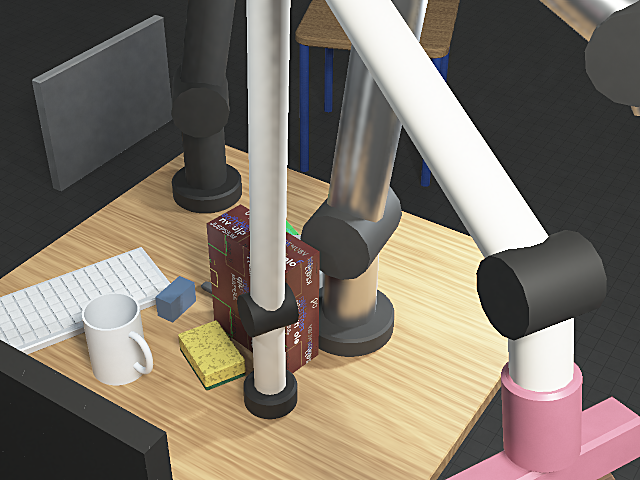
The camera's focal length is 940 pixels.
Question: How far from the camera would you say the keyboard at pixel x=67, y=295 is? Use metres.
Answer: 1.43

Question: Tell me the distance from the viewpoint to pixel x=253, y=234. Use metres.
Answer: 1.08

Question: What is the distance between the camera and the block at pixel x=175, y=299? Use metres.
Answer: 1.39

Question: What distance separates pixel x=32, y=249 from the camera? Use metres.
Answer: 2.63

